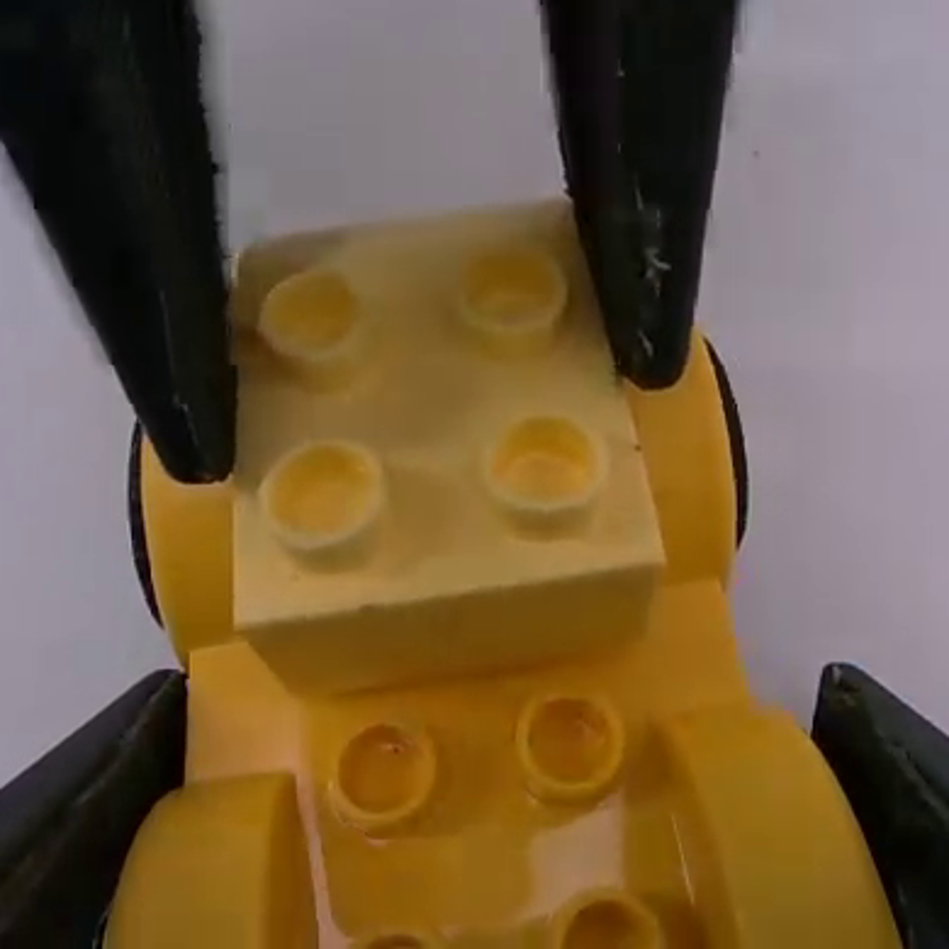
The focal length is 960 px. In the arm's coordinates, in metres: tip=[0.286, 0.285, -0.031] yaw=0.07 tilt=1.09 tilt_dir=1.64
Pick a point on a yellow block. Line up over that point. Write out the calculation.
Yellow block: pixel (448, 517)
Spot straight below the gripper: (511, 726)
Gap right in the image ≈ -0.005 m
Gap up in the image ≈ 0.006 m
Image right, in the arm's axes = (cos(yaw), sin(yaw)) = (cos(0.07), sin(0.07)) = (0.998, 0.070)
Image up, in the arm's axes = (-sin(yaw), cos(yaw)) = (-0.070, 0.998)
Move = gap right · image right + gap up · image up = -0.005 · (0.998, 0.070) + 0.006 · (-0.070, 0.998) = (-0.005, 0.006) m
Target = tip + move = (0.286, 0.285) + (-0.005, 0.006) = (0.281, 0.291) m
Distance to move = √((-0.005)² + 0.006²) = 0.008 m
Already lined up (within 0.02 m)? 0.008 < 0.02, so yes
